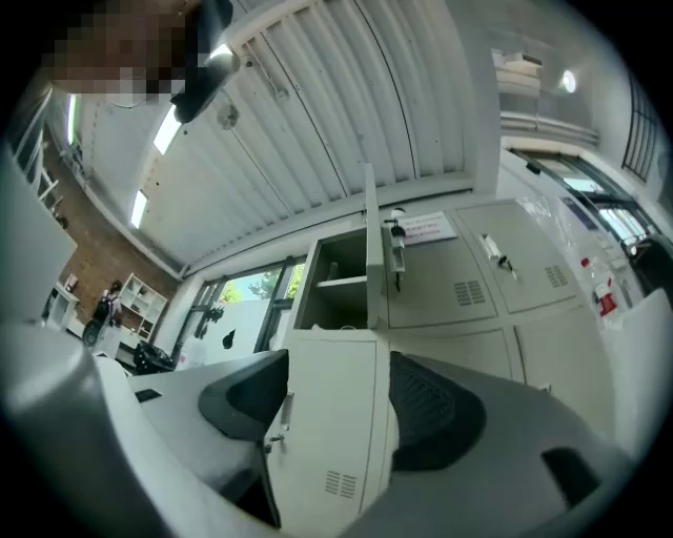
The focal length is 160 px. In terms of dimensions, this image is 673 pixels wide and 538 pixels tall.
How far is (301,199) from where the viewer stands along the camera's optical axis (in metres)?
1.691

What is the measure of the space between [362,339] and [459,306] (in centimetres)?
24.9

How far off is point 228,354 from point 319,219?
1.879 m

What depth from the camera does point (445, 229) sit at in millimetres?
463

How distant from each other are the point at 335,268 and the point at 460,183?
141.5 cm

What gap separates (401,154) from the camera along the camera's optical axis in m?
1.186

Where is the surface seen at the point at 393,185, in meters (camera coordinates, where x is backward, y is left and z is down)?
(-1.407, -0.577, -0.895)

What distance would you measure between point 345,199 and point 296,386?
5.461 feet

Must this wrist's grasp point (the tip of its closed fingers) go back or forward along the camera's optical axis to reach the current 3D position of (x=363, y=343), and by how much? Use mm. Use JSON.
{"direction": "forward", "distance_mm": 265}

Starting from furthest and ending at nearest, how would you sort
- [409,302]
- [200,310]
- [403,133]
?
[200,310] > [403,133] > [409,302]

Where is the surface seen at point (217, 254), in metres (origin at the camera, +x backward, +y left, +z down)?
(-2.544, 2.177, -0.387)

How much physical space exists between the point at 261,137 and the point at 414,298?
180.3 centimetres

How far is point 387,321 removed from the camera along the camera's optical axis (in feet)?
1.246

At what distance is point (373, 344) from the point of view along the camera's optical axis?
36.0 cm

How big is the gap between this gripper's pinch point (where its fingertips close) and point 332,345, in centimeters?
32.2

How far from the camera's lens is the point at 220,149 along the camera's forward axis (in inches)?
47.70

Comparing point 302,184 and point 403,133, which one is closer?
point 403,133

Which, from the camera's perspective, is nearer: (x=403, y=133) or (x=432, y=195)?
(x=403, y=133)

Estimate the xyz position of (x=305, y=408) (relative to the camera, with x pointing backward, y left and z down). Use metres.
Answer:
(-0.324, 0.074, 0.327)

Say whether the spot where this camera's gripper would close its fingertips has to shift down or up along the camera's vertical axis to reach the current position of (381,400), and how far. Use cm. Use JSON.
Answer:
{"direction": "down", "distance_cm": 21.0}

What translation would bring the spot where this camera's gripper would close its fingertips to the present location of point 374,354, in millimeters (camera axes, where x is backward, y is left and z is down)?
(-237, -98, 130)

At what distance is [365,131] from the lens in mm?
1077

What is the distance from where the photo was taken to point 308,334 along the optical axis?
1.476 ft

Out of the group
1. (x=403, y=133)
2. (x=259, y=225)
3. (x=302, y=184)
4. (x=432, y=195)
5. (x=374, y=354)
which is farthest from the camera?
(x=259, y=225)

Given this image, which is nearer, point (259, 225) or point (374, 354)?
point (374, 354)

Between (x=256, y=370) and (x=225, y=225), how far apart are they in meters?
2.722

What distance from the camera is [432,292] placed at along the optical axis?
37.0cm
